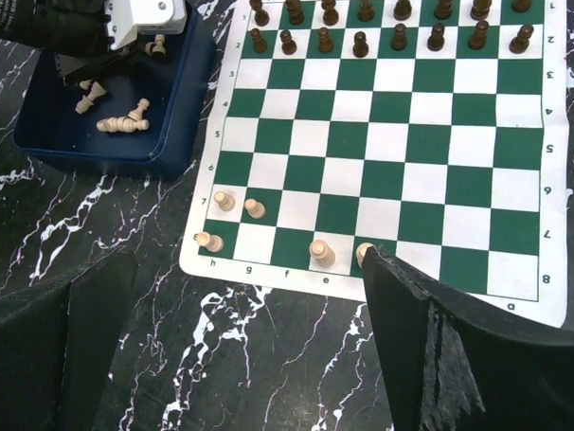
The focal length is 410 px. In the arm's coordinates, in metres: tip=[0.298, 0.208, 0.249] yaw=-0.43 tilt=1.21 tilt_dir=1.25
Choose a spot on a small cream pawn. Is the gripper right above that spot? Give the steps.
Small cream pawn: pixel (209, 241)
Going straight down, the gripper lands at: (330, 307)
Gap right in the picture ≈ -0.103 m
Gap up in the picture ≈ 0.061 m
Picture right, in the arm's axes = (cos(yaw), sin(yaw)) = (cos(-0.43), sin(-0.43)) = (0.909, -0.417)
Picture up, in the arm's axes = (-sin(yaw), cos(yaw)) = (0.417, 0.909)
Move = gap right × picture right + gap up × picture up = -0.103 × (0.909, -0.417) + 0.061 × (0.417, 0.909) = (-0.068, 0.098) m
Goal = tip + move = (0.298, 0.208) + (-0.068, 0.098) = (0.230, 0.306) m
Distance to move = √((-0.068)² + 0.098²) = 0.119 m
Lined up (within 0.02 m)? 0.119 ≥ 0.02, so no
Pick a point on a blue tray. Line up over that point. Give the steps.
Blue tray: pixel (56, 134)
Going straight down, the gripper lands at: (330, 307)
Gap right in the picture ≈ -0.313 m
Gap up in the picture ≈ 0.211 m
Picture right, in the arm's axes = (cos(yaw), sin(yaw)) = (cos(-0.43), sin(-0.43)) = (0.909, -0.417)
Picture up, in the arm's axes = (-sin(yaw), cos(yaw)) = (0.417, 0.909)
Move = gap right × picture right + gap up × picture up = -0.313 × (0.909, -0.417) + 0.211 × (0.417, 0.909) = (-0.197, 0.322) m
Goal = tip + move = (0.298, 0.208) + (-0.197, 0.322) = (0.101, 0.530) m
Distance to move = √((-0.197)² + 0.322²) = 0.377 m
Already lined up (within 0.02 m)? 0.377 ≥ 0.02, so no
